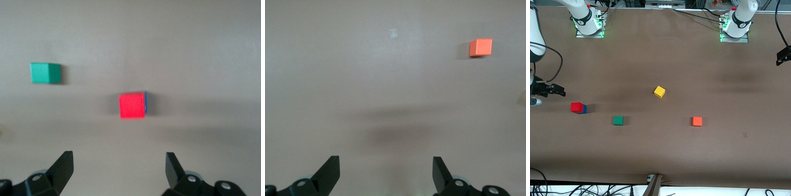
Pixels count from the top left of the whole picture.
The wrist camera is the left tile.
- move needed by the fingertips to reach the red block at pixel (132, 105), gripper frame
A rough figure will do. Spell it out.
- Right by fourteen millimetres, up by twenty-seven millimetres and forward by one hundred fifty-seven millimetres
